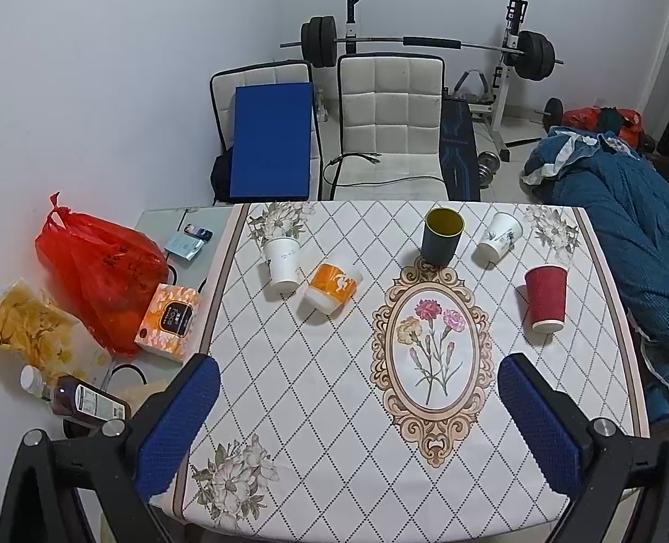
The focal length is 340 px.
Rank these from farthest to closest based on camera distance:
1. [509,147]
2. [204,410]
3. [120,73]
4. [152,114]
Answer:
[509,147] → [152,114] → [120,73] → [204,410]

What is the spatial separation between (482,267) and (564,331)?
0.698 ft

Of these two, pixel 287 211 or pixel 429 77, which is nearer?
pixel 287 211

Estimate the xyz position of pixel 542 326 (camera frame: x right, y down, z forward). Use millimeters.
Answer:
(360, 100, 502)

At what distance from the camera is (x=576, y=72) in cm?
167.4

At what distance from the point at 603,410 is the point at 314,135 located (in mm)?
1250

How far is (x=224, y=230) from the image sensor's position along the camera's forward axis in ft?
2.431

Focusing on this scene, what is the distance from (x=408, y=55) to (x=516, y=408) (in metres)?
1.270

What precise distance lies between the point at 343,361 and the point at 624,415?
552 mm

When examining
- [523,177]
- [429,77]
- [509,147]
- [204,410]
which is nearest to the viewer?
[204,410]

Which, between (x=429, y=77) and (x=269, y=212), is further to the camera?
(x=429, y=77)

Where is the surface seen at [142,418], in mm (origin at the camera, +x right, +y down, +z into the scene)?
(-55, 42, 78)

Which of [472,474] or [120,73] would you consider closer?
[472,474]

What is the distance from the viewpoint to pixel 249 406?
52.2 cm

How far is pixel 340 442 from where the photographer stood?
0.478 m

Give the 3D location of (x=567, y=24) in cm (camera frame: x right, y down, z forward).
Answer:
(153.5, -165.5, 138.9)

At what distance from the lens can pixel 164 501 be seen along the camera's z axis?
0.421 m

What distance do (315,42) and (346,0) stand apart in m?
0.441

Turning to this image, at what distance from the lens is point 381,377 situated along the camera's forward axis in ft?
1.742

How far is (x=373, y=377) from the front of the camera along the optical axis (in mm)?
532

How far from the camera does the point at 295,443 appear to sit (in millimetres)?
481

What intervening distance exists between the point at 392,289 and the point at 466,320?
0.489ft

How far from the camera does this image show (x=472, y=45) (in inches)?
60.31
